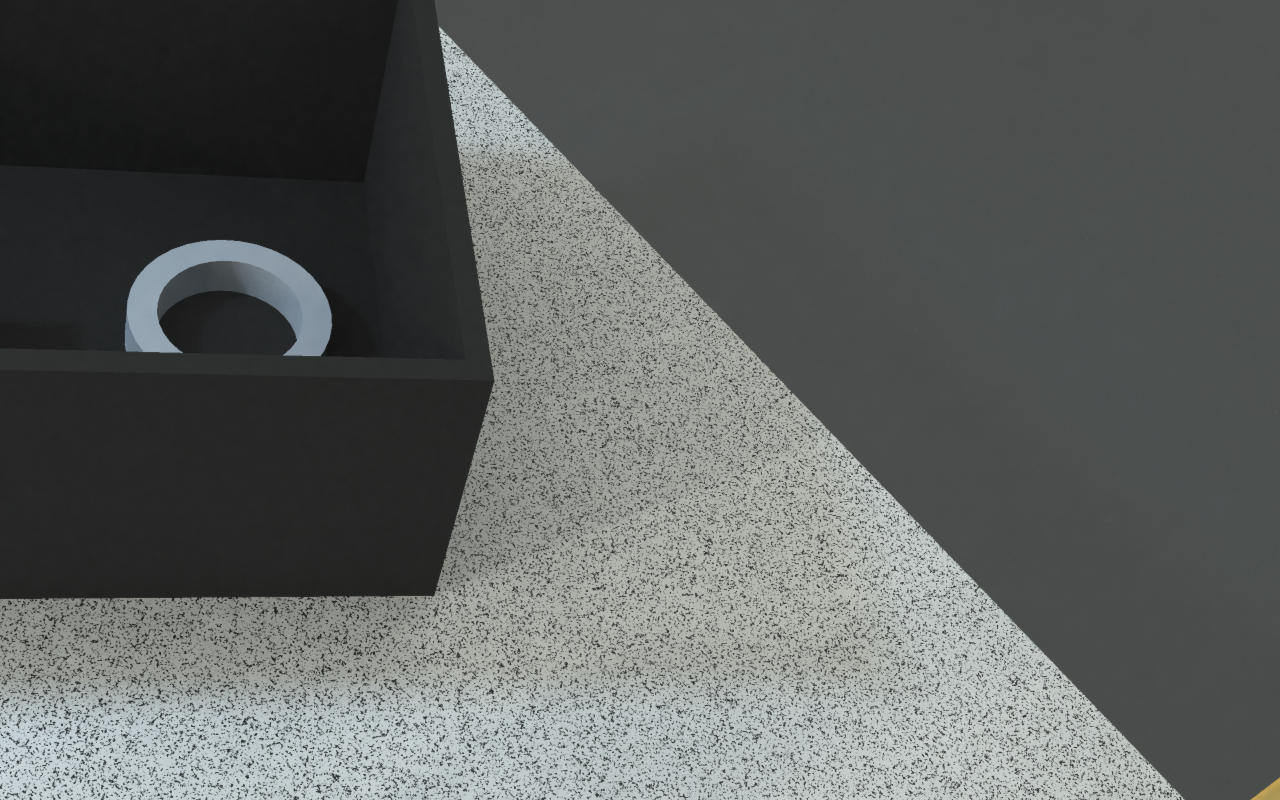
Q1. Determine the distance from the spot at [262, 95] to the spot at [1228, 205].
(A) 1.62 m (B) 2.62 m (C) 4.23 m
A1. (A) 1.62 m

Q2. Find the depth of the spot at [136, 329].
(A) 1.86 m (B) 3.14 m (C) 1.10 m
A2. (C) 1.10 m

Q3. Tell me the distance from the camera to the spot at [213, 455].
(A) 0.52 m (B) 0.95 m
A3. (B) 0.95 m

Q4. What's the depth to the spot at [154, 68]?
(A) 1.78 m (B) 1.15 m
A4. (B) 1.15 m

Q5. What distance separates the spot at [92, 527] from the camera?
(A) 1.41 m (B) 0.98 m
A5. (B) 0.98 m

